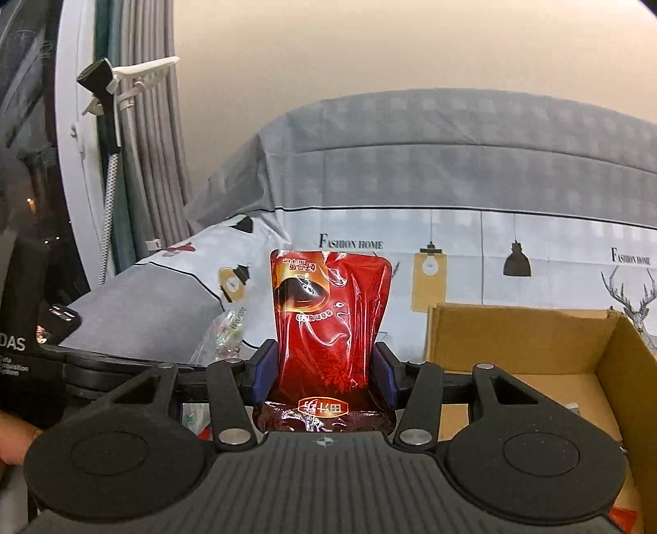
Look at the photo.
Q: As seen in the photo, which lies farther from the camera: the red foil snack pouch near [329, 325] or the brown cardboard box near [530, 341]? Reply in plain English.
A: the brown cardboard box
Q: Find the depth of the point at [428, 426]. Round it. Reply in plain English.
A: It's 0.06 m away.
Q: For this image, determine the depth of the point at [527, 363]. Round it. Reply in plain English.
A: About 0.33 m.
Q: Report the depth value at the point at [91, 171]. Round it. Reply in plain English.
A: The depth is 0.75 m.
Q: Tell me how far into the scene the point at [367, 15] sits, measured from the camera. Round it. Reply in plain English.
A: I'd say 0.58 m.
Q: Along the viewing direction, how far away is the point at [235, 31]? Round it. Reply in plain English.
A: Estimated at 0.69 m.
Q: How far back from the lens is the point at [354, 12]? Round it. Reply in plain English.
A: Depth: 0.58 m.
